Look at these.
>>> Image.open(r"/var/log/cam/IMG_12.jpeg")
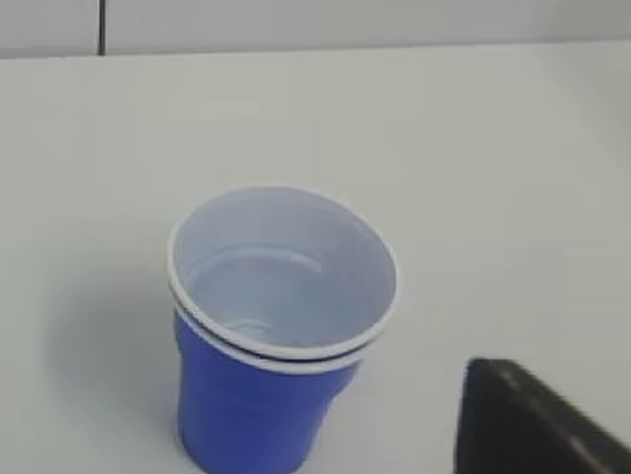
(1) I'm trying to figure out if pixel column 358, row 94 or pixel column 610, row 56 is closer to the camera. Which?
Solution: Pixel column 358, row 94 is the nearer one.
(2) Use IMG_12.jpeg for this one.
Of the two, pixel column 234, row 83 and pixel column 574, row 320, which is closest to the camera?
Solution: Pixel column 574, row 320 is nearer.
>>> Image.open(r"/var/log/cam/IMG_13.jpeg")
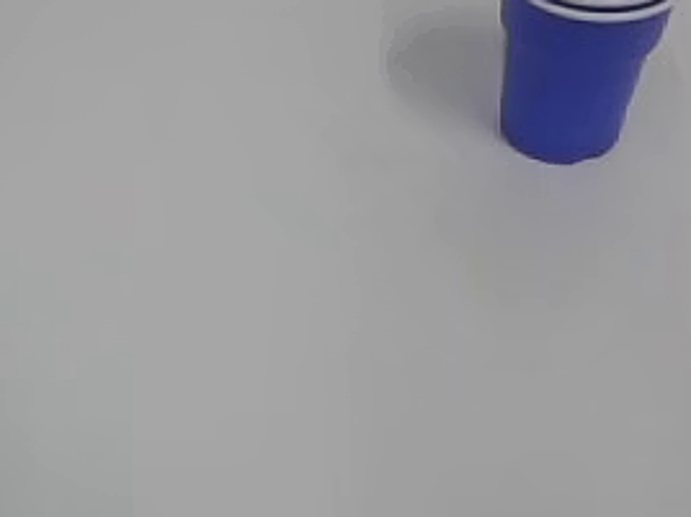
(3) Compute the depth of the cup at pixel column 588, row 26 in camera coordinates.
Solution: Around 18.6 inches.
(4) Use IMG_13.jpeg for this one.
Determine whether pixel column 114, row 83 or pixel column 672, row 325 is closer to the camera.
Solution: Pixel column 672, row 325 is in front.
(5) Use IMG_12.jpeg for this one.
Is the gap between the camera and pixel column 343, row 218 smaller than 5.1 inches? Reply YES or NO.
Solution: NO
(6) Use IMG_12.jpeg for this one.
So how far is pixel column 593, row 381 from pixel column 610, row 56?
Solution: That's roughly 10.5 inches.
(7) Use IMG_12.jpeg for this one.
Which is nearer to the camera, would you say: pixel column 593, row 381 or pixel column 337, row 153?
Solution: Pixel column 593, row 381 is in front.
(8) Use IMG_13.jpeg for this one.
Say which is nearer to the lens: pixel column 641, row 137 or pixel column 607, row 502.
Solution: The closer one is pixel column 607, row 502.
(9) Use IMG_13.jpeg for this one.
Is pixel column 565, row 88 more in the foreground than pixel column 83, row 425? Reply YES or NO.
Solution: NO
